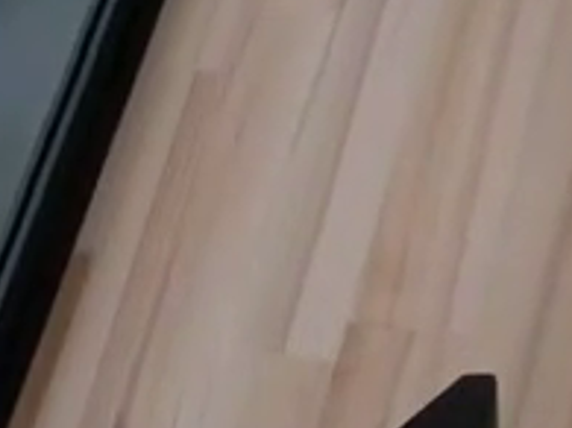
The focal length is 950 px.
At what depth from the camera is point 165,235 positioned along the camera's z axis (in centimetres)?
36.7

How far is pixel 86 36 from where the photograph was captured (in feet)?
1.387

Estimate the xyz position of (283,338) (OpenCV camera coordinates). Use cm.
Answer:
(0.0, 3.9, 30.5)

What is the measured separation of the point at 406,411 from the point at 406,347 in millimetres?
19

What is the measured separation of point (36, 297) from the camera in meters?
0.397

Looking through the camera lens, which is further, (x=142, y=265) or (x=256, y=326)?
(x=142, y=265)

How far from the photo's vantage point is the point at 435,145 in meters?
0.289

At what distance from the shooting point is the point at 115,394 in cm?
35.3

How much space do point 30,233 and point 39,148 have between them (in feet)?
0.121

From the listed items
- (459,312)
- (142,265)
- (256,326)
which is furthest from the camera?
(142,265)

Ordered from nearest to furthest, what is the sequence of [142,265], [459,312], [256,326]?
1. [459,312]
2. [256,326]
3. [142,265]

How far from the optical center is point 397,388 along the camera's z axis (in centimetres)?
26.5

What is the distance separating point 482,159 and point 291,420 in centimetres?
9.6

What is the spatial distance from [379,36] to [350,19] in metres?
0.019

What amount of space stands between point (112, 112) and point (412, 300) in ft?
0.617

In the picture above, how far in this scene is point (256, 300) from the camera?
1.049ft

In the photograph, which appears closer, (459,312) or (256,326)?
(459,312)

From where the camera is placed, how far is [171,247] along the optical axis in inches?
14.23

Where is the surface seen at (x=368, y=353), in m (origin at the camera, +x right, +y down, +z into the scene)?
(0.024, 0.041, 0.278)

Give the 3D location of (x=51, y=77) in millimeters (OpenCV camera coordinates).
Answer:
(-525, -315, 2441)

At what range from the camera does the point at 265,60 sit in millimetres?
367

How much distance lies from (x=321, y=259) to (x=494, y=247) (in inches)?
2.57
